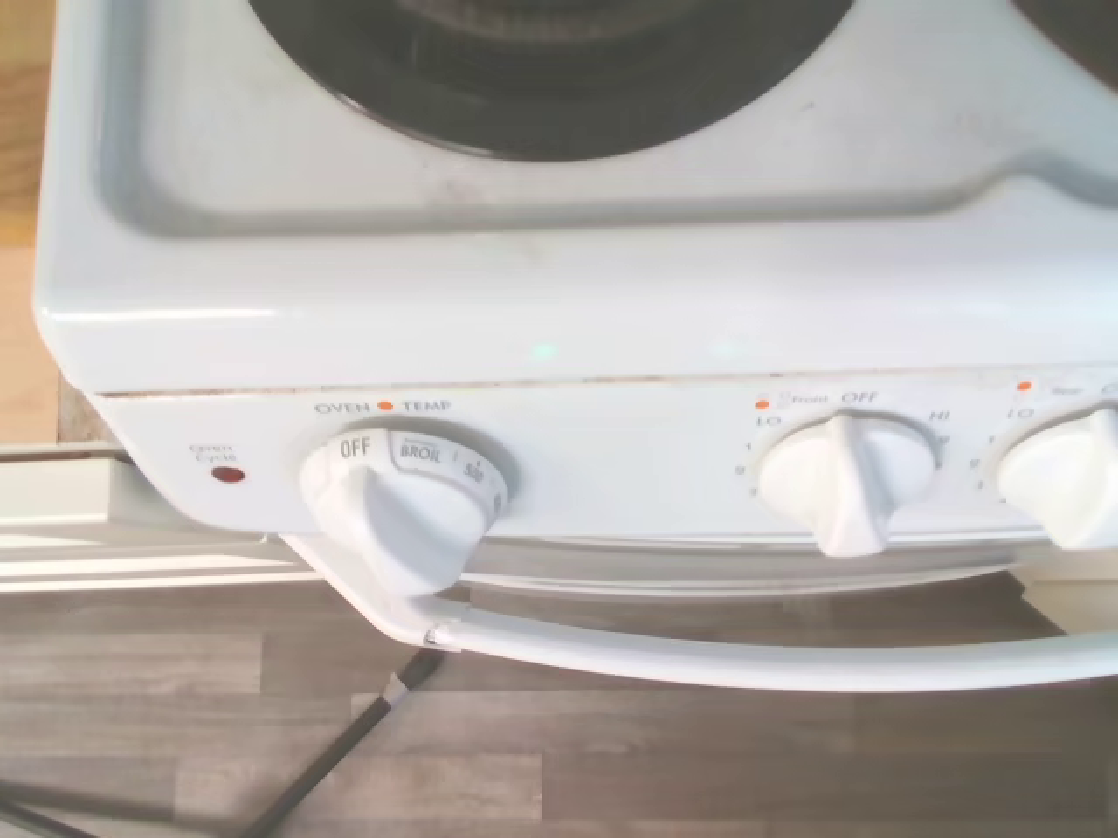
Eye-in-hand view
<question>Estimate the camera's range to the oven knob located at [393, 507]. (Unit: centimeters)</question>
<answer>29.0 cm</answer>
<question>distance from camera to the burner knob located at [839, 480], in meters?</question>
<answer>0.288 m</answer>
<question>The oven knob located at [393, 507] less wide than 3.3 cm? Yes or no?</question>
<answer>No</answer>
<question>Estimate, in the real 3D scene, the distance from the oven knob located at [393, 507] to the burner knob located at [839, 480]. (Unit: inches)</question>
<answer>4.8 in</answer>
